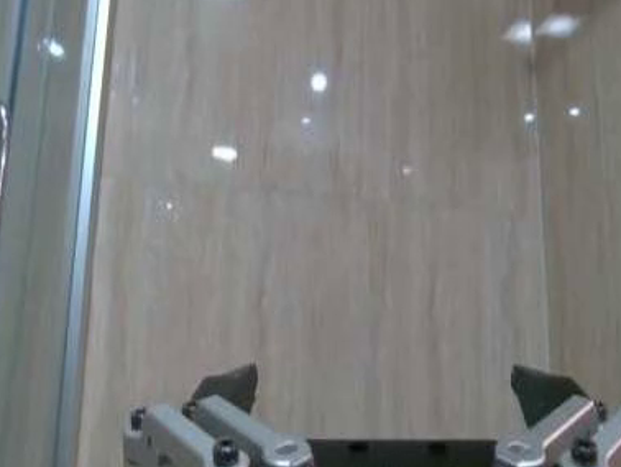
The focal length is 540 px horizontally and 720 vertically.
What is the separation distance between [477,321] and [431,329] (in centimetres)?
9.8

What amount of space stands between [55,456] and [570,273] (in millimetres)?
996

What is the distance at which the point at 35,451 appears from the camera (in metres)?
0.950

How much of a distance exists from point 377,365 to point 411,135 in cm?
35.7

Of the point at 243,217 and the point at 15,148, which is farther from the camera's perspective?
the point at 243,217

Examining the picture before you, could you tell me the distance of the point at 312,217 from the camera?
1046 millimetres

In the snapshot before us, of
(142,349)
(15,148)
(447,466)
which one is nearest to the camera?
(447,466)

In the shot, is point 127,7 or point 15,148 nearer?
point 15,148

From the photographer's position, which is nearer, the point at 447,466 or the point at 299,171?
the point at 447,466

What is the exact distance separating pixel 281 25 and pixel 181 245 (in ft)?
1.267

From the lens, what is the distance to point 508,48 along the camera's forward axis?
45.29 inches

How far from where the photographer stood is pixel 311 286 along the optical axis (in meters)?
1.031

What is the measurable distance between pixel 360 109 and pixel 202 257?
14.99 inches

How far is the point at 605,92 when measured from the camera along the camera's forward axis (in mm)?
980

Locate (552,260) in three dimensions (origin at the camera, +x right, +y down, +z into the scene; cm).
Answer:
(51.8, 4.4, 109.9)

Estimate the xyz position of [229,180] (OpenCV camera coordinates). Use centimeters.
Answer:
(-15.4, -7.8, 103.8)

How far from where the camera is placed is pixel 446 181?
1084 millimetres

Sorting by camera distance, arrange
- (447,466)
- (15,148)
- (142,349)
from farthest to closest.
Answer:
(142,349) → (15,148) → (447,466)

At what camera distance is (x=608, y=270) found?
0.941 meters

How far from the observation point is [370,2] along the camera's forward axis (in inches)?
44.05

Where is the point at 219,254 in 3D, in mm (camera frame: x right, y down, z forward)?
(-169, 28, 1022)

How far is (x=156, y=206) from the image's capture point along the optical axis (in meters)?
1.020

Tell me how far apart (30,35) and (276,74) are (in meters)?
0.432
